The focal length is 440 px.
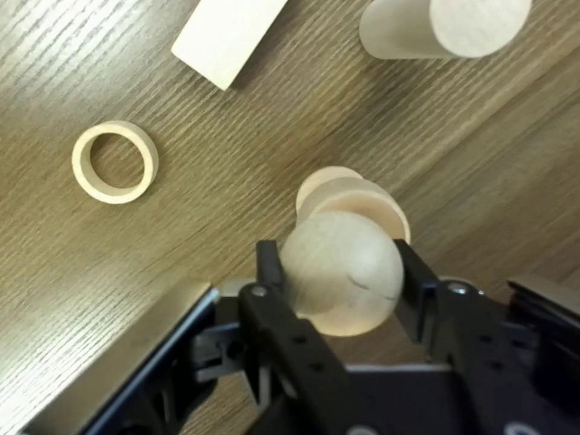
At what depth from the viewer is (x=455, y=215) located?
0.252 metres

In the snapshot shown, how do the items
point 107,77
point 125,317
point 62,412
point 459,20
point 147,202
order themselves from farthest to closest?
1. point 125,317
2. point 147,202
3. point 107,77
4. point 459,20
5. point 62,412

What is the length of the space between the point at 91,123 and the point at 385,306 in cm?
17.4

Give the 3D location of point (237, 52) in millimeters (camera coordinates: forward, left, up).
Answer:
(191, 23, 71)

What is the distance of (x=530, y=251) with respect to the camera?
26.1 cm

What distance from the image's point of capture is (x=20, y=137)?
0.738ft

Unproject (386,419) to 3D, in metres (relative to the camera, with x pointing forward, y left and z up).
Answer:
(0.077, -0.016, -0.035)

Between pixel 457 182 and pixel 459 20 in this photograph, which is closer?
pixel 459 20

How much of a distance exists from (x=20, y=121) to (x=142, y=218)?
80 millimetres

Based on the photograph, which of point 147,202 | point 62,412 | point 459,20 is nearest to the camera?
point 62,412

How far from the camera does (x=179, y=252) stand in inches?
9.88

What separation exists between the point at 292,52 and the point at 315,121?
3.6 cm

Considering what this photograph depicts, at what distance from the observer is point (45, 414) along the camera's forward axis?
0.078m

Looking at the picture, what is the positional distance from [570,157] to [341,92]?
0.127 metres

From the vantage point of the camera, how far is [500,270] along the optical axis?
0.867 feet

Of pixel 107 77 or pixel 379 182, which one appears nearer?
pixel 107 77

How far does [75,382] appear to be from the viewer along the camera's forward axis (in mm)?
86

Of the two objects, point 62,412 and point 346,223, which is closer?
point 62,412

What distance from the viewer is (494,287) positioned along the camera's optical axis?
0.268 metres

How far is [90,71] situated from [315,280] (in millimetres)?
161

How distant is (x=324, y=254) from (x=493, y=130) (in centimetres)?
14.5

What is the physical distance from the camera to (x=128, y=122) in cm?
22.6

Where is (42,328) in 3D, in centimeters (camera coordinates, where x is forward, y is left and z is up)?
(26.3, 15.2, -6.9)
